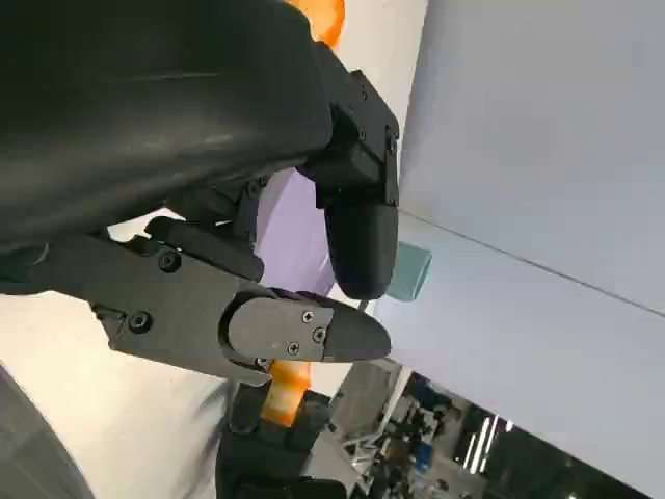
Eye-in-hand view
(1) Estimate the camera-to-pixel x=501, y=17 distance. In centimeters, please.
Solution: 49.2cm.
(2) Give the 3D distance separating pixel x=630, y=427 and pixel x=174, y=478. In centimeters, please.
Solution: 73.4cm.
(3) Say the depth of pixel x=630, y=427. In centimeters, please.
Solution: 69.1cm.
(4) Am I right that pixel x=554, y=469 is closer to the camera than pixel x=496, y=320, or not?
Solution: No.
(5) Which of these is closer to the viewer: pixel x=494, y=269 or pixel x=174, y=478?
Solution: Pixel x=174, y=478.
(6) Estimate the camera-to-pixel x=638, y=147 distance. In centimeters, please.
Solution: 48.2cm.
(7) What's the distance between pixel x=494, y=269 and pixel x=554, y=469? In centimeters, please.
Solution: 350.9cm.
